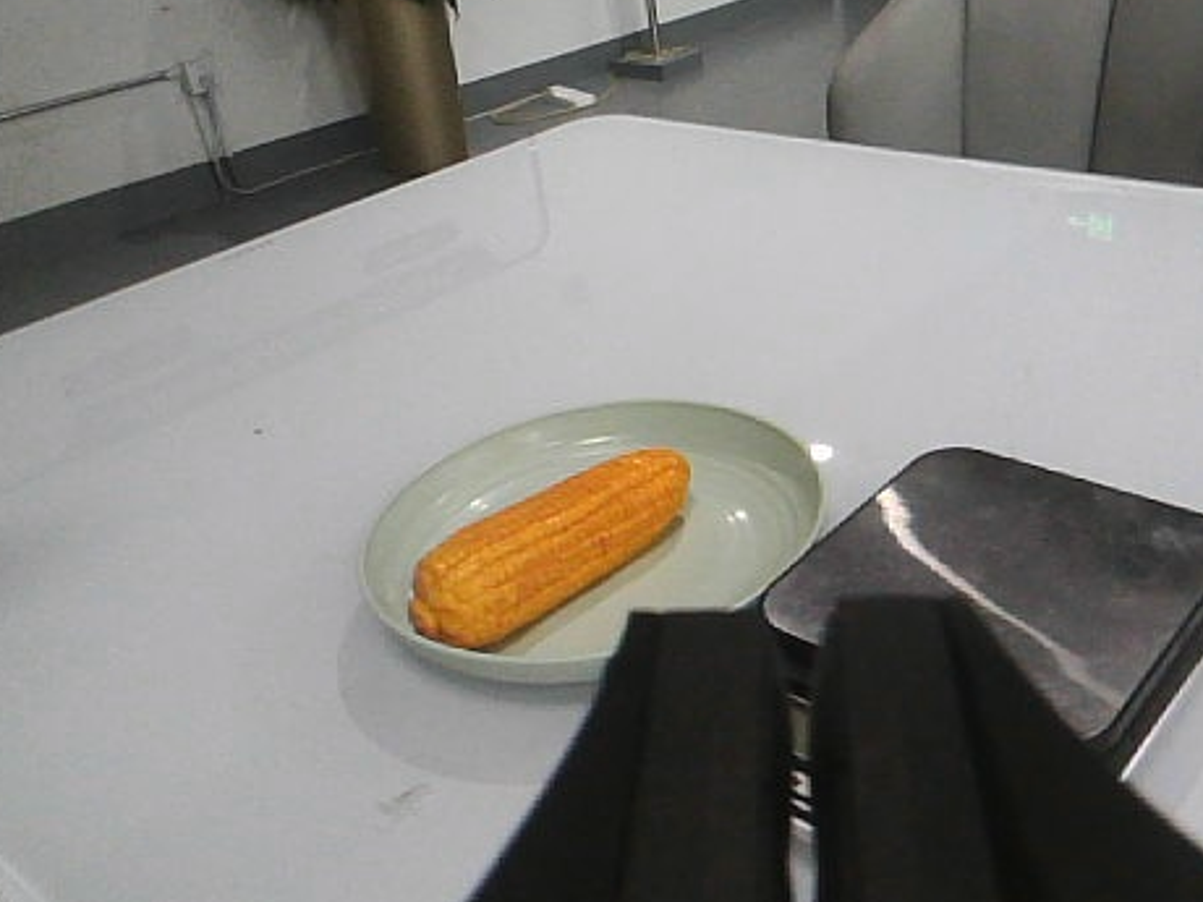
Question: What's the actual width across the corn in centimetres?
Answer: The physical width of the corn comes out to 4.3 centimeters.

Question: the depth at the plate in centimetres?
Answer: Along the camera's viewing axis, the plate is 59.0 centimeters out.

Question: how far the plate located at x=757, y=487 from the corn located at x=511, y=566
Give it in centimetres.
Answer: Between the plate located at x=757, y=487 and the corn located at x=511, y=566, the distance is 13.2 centimeters.

Question: How long is the corn, measured along its longest visible side in centimetres?
Answer: The true length of the corn, not its pixel size, is 13.0 centimeters.

